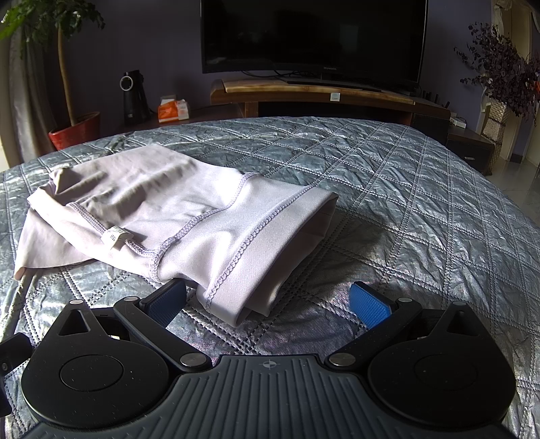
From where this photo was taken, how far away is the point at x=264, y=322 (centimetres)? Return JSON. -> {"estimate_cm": 13.5}
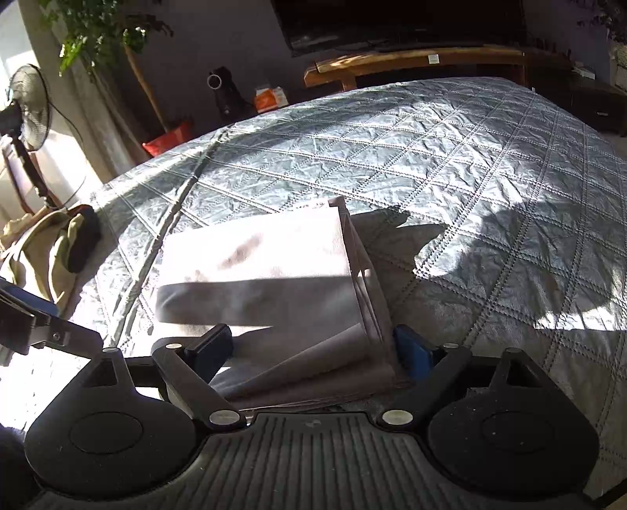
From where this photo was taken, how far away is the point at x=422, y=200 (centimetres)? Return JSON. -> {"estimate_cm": 22.7}
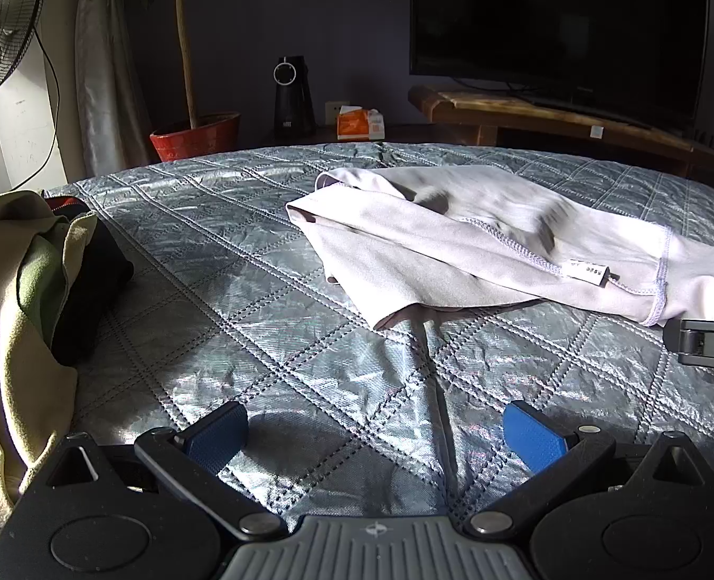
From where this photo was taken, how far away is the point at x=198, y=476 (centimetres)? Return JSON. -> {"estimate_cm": 6.9}
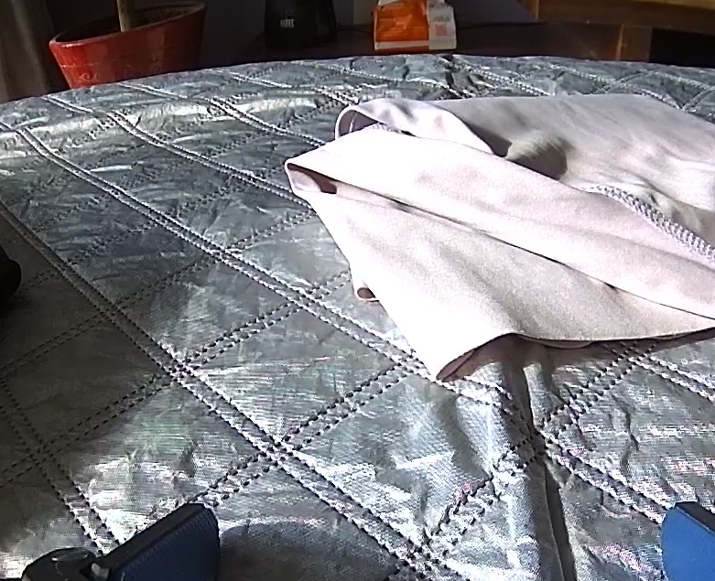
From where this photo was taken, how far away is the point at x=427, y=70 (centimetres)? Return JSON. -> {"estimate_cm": 44.1}
